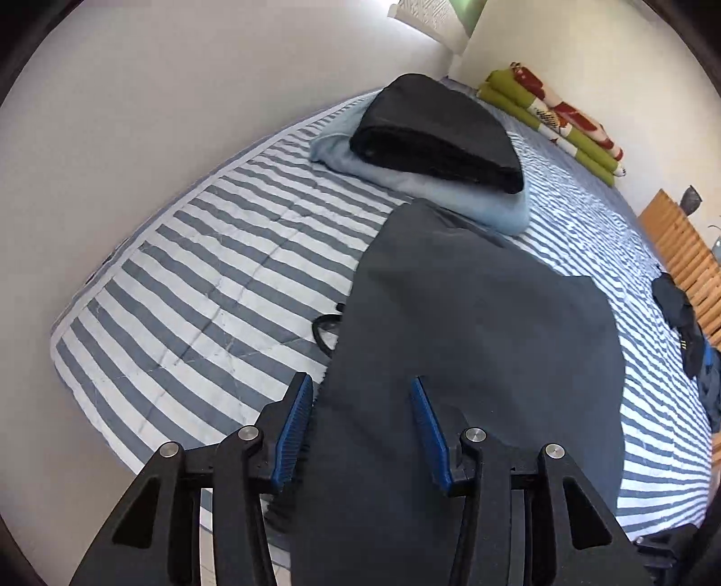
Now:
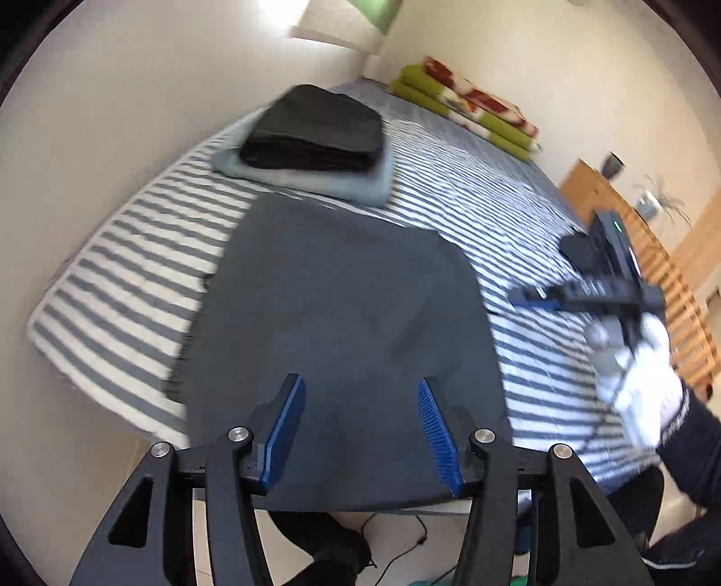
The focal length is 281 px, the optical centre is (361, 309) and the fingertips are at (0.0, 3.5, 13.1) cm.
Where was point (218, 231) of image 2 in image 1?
[328, 246]
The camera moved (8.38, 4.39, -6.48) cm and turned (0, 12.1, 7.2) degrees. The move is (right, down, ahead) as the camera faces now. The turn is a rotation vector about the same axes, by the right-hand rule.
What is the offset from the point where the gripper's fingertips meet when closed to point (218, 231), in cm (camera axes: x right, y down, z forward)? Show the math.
In image 1: (328, 246)
Lens distortion: too large to triangulate
Estimated depth ≈ 28.5 cm
Right of the camera ≈ -16.5 cm
Down from the camera ≈ -9.0 cm
From the fingertips = (right, down, depth) − fingertips = (-16.5, -9.0, 28.5) − (0.0, 3.5, 13.1) = (-16.5, -12.5, 15.4) cm
Is that point where the fingertips would close? no
